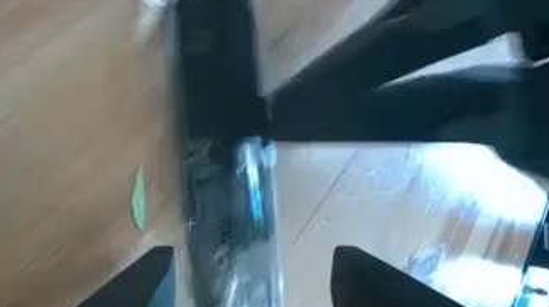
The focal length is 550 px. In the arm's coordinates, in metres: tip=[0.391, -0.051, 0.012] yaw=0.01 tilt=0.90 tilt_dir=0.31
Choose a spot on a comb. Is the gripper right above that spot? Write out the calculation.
Comb: pixel (218, 204)
Spot straight below the gripper: (184, 253)
Offset right in the image ≈ 0.010 m
Offset up in the image ≈ 0.010 m
Image right, in the arm's axes = (cos(yaw), sin(yaw)) = (cos(0.01), sin(0.01)) = (1.000, 0.010)
Image up, in the arm's axes = (-sin(yaw), cos(yaw)) = (-0.010, 1.000)
Move = offset right × image right + offset up × image up = 0.010 × (1.000, 0.010) + 0.010 × (-0.010, 1.000) = (0.010, 0.010) m
Goal = tip + move = (0.391, -0.051) + (0.010, 0.010) = (0.401, -0.041) m
Distance to move = √(0.010² + 0.010²) = 0.014 m
Lined up (within 0.02 m)? 0.014 < 0.02, so yes
